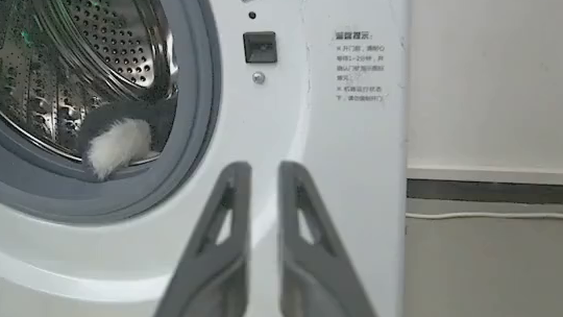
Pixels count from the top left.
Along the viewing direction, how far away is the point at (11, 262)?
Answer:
52.2 cm
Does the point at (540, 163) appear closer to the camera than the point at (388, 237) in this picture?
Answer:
No
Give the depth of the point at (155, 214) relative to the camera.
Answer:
44.9 cm
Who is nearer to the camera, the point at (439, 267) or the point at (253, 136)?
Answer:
The point at (253, 136)
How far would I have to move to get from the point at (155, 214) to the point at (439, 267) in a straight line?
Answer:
53.8 cm
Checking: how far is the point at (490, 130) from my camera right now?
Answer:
89.4 cm
